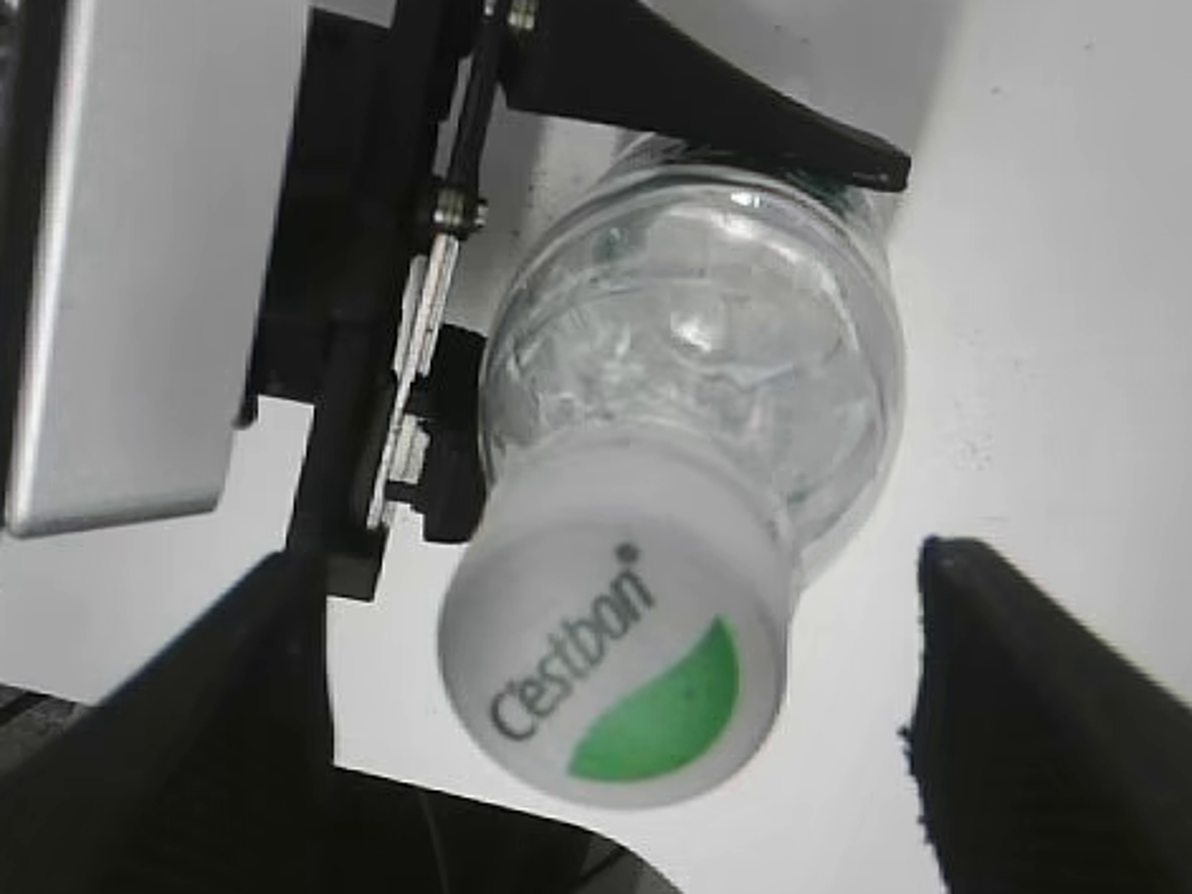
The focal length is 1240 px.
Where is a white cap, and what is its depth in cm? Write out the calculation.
Position in the image: (616, 614)
Edges: (594, 801), (638, 434)
Apparent span = sqrt((638 - 594)^2 + (801 - 434)^2) = 370 px
Physical span: about 3.3 cm
Depth = focal length * physical span / apparent span = 1240 * 3.3 / 370 = 11.1 cm
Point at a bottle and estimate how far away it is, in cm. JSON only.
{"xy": [689, 398], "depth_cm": 15.1}
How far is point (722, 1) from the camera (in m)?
0.25
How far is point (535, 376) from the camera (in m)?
0.16
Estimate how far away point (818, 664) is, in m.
0.30
